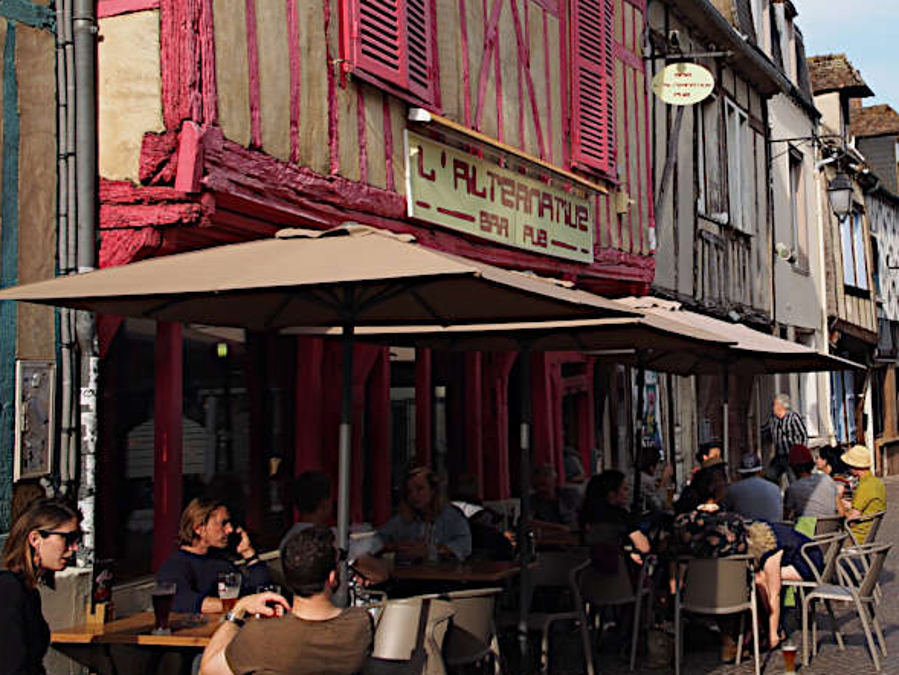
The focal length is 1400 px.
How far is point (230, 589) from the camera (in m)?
5.949
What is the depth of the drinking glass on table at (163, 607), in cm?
544.1
